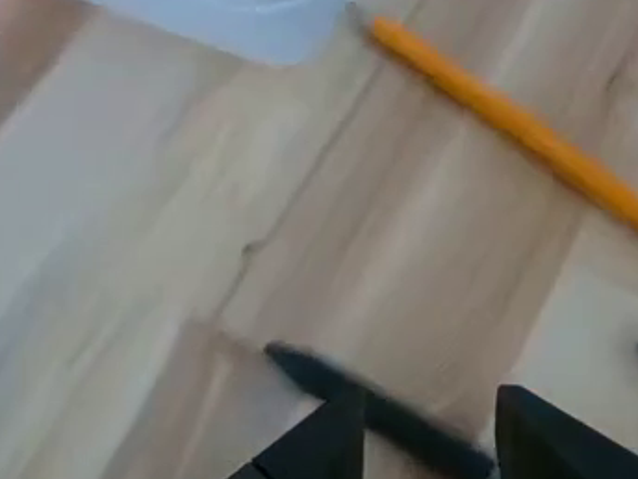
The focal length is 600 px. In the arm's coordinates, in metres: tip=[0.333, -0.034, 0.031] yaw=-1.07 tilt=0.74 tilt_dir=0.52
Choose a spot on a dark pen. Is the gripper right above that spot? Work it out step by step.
Dark pen: at (384, 424)
Spot straight below the gripper: (423, 451)
Gap right in the image: about -0.010 m
Gap up in the image: about 0.007 m
Image right, in the arm's axes = (cos(yaw), sin(yaw)) = (cos(-1.07), sin(-1.07)) = (0.480, -0.877)
Image up, in the arm's axes = (-sin(yaw), cos(yaw)) = (0.877, 0.480)
Move = gap right * image right + gap up * image up = -0.010 * (0.480, -0.877) + 0.007 * (0.877, 0.480) = (0.001, 0.012) m
New position = tip + move = (0.333, -0.034) + (0.001, 0.012) = (0.334, -0.022) m
Distance to move = sqrt(0.001^2 + 0.012^2) = 0.012 m
Lined up (within 0.02 m)? 0.012 < 0.02, so yes
